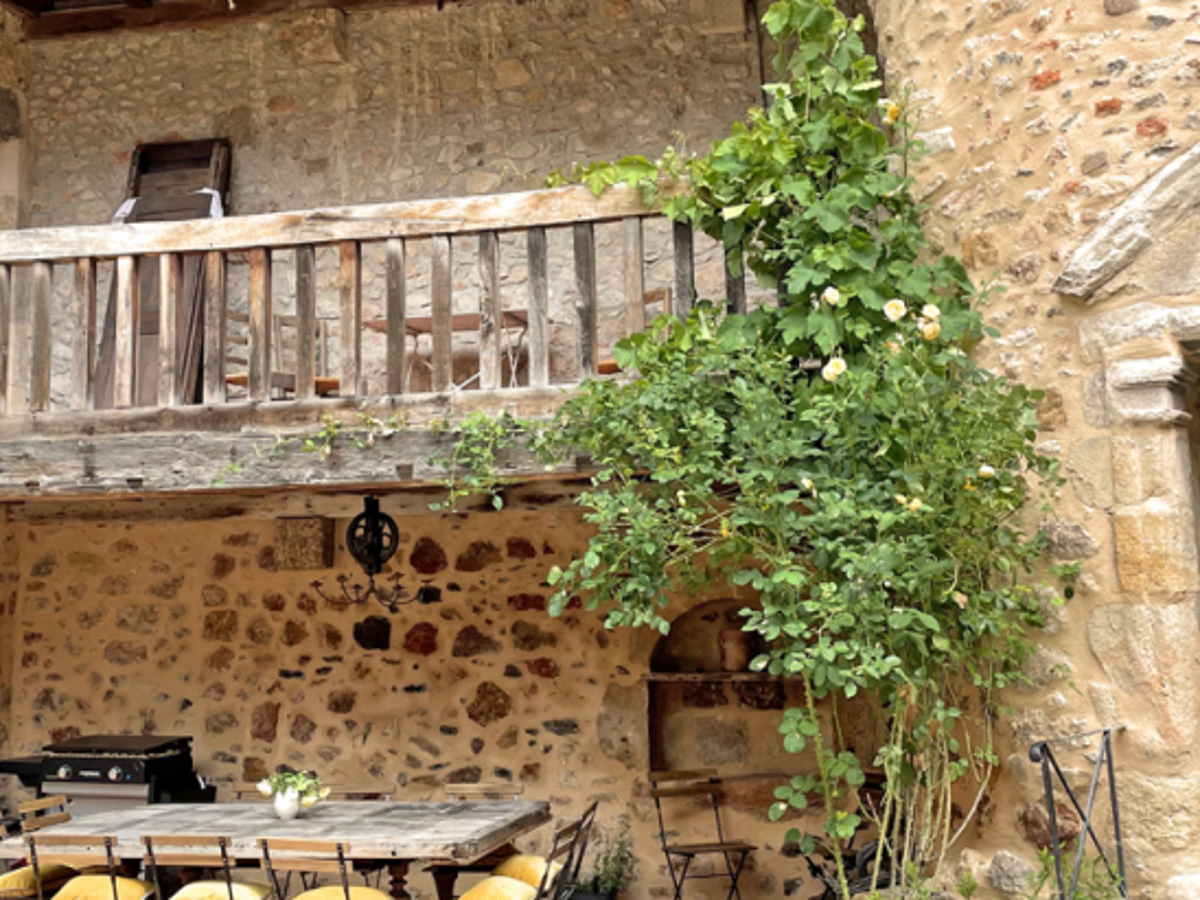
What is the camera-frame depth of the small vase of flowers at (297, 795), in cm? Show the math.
Opposite edges: (272, 807), (317, 776)
Real span parallel to the image plane: about 17.4 cm
Span in pixels = sqrt((317 - 272)^2 + (807 - 776)^2) = 55 px
Focal length: about 1630 px
Depth = focal length * real span / span in pixels = 1630 * 17.4 / 55 = 515.7 cm
